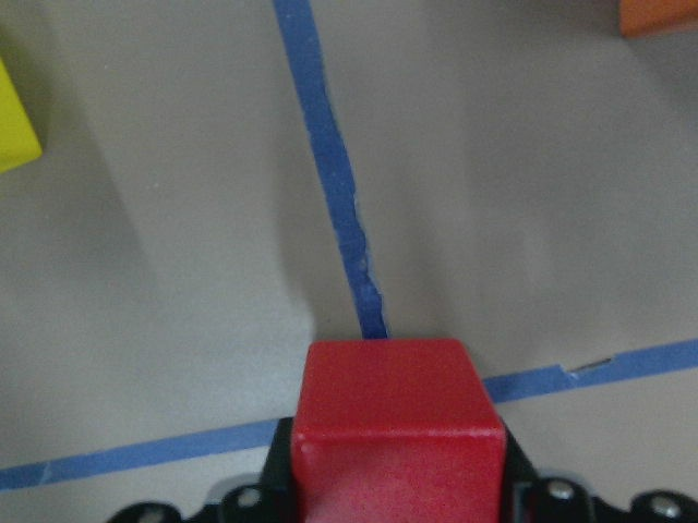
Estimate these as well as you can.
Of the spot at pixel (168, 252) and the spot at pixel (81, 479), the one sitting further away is the spot at pixel (81, 479).
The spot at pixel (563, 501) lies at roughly 0.11 meters from the camera.
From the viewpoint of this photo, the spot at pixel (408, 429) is 0.12 meters away.
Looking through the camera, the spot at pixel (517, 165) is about 0.14 meters away.
